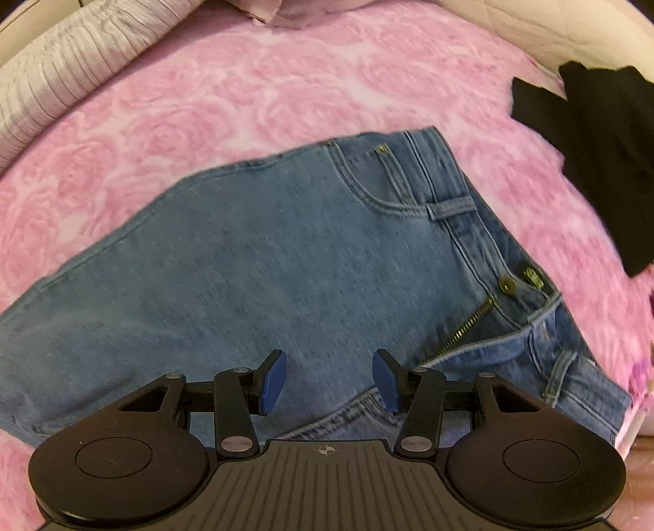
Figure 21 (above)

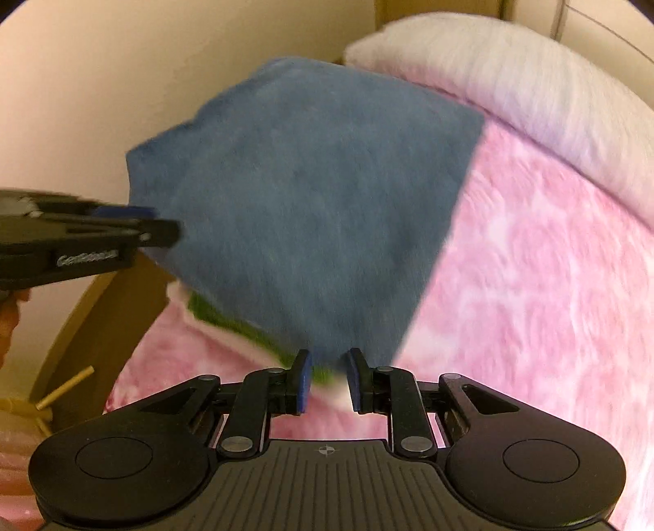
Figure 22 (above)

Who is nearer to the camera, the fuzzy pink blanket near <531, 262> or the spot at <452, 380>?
the spot at <452, 380>

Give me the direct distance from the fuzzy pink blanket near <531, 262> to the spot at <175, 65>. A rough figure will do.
1.24 meters

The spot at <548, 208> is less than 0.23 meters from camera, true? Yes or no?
no

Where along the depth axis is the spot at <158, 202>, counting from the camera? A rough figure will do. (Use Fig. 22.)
0.20 meters

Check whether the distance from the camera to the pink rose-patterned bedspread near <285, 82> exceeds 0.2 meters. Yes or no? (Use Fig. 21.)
yes

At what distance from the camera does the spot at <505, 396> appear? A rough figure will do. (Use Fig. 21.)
0.07 meters

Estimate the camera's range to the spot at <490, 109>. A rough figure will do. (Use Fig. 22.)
0.42 meters

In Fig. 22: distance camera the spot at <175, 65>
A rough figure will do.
0.81 meters

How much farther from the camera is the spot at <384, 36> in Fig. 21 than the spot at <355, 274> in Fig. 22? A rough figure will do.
0.18 meters

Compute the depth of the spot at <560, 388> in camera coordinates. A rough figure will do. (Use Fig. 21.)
0.17 meters

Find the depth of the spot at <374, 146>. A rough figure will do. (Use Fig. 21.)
0.25 meters

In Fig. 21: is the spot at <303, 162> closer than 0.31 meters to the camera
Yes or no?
yes

